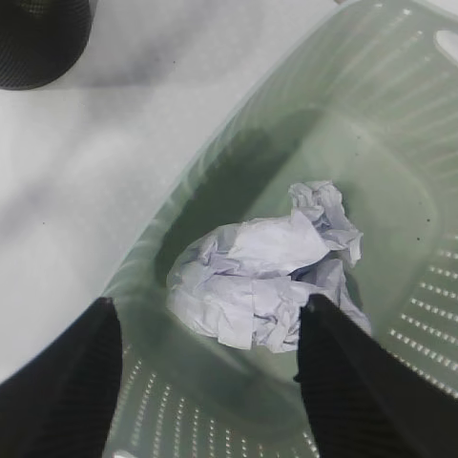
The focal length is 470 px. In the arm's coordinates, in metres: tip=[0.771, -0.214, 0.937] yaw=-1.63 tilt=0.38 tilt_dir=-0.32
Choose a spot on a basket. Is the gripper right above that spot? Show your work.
Basket: pixel (440, 230)
Where the gripper would land: (177, 242)
Offset right in the image ≈ 0.153 m
Offset up in the image ≈ 0.005 m
Image right, in the arm's axes = (cos(yaw), sin(yaw)) = (cos(-1.63), sin(-1.63)) = (-0.059, -0.998)
Image up, in the arm's axes = (-sin(yaw), cos(yaw)) = (0.998, -0.059)
Move = offset right × image right + offset up × image up = 0.153 × (-0.059, -0.998) + 0.005 × (0.998, -0.059) = (-0.004, -0.153) m
Target = tip + move = (0.771, -0.214) + (-0.004, -0.153) = (0.767, -0.367) m
Length of the move = √((-0.004)² + (-0.153)²) = 0.153 m
Lined up (within 0.02 m)? 0.153 ≥ 0.02, so no
